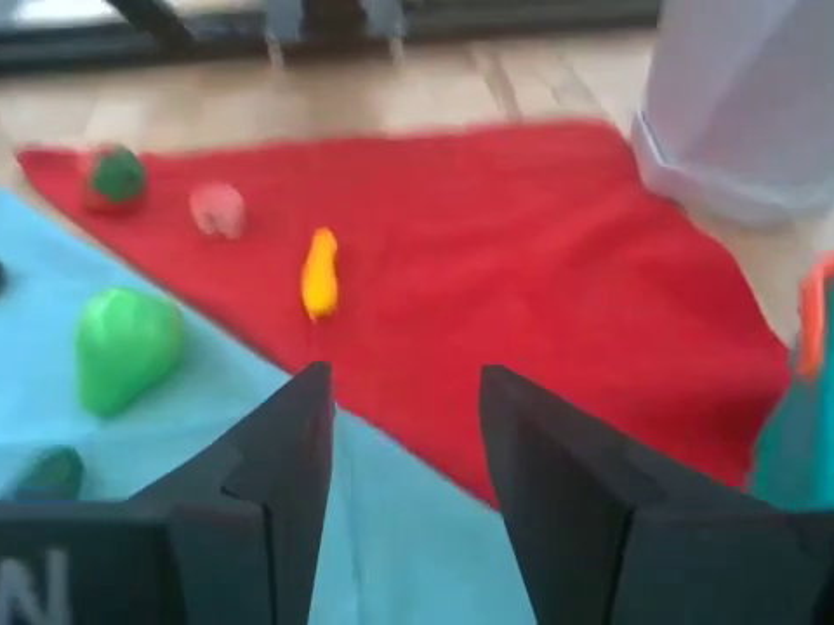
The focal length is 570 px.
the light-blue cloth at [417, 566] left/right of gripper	right
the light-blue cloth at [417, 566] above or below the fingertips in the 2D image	below
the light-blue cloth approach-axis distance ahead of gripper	74 mm
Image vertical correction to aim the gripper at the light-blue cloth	down
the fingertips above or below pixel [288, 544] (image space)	above
